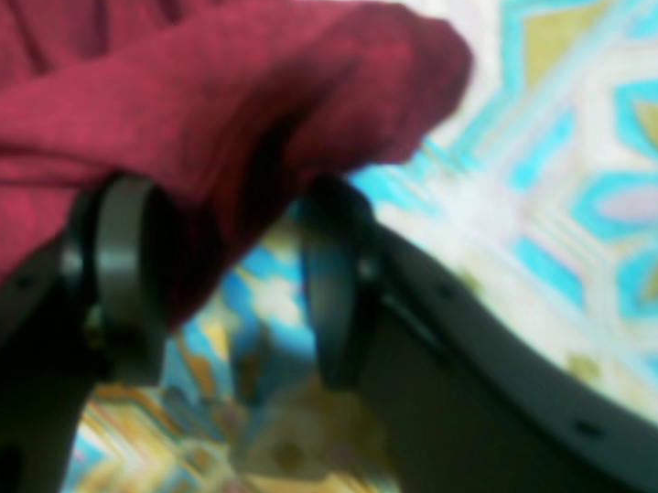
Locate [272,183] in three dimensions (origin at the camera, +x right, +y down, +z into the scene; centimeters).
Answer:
(-1.3, -1.4, 11.4)

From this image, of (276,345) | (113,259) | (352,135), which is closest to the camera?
(113,259)

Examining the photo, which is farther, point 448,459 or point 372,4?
point 372,4

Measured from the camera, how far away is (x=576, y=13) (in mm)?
123

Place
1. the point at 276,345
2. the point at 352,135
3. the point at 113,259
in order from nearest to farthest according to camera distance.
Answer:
1. the point at 113,259
2. the point at 352,135
3. the point at 276,345

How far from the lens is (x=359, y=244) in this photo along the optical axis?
0.087 m

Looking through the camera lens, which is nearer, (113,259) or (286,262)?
(113,259)

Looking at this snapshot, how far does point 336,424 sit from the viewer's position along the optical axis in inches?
5.61

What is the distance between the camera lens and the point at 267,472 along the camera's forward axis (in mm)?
146

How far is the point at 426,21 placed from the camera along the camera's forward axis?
122 mm

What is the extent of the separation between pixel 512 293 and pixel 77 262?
0.335 feet

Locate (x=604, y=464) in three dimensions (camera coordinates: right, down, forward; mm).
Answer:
(26, 21, 54)

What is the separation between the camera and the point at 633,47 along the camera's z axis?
12.4 cm

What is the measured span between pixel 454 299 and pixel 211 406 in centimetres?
9.0

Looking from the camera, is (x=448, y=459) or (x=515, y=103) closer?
(x=448, y=459)

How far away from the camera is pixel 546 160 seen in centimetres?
12.8

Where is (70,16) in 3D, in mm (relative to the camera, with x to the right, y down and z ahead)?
(-65, -58, 116)

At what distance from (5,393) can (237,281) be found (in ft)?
0.253

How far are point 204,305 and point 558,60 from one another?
104 mm

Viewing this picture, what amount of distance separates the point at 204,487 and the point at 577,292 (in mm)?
115

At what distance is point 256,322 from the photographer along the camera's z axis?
0.139 metres

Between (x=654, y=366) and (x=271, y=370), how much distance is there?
0.091 m

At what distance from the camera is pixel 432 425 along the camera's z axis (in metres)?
0.080
